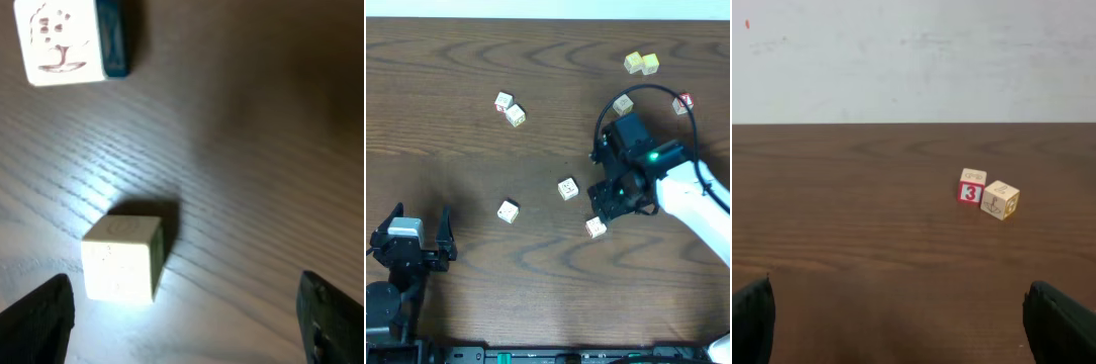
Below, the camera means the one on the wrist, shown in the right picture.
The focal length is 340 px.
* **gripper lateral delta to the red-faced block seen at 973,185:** Right by 9 centimetres.
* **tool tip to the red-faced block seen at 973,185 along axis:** 28 centimetres.
